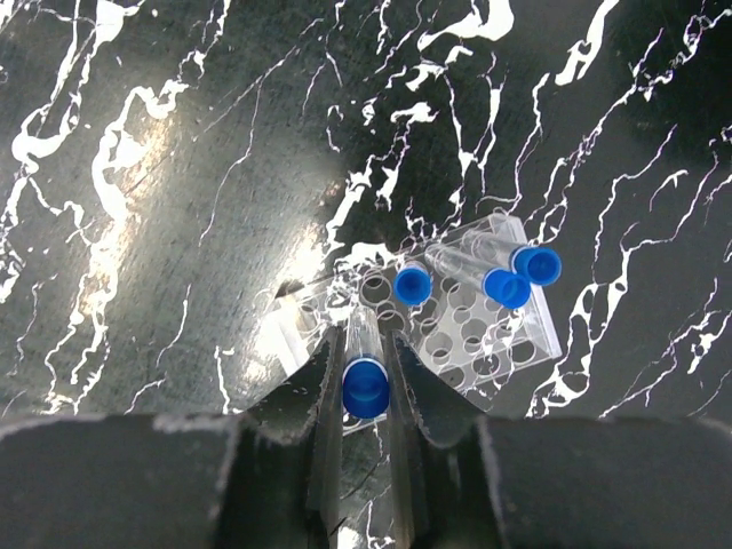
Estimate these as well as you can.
I'd like the distance from the camera to the blue cap near <509, 288>.
1) 9 inches
2) 6 inches
2
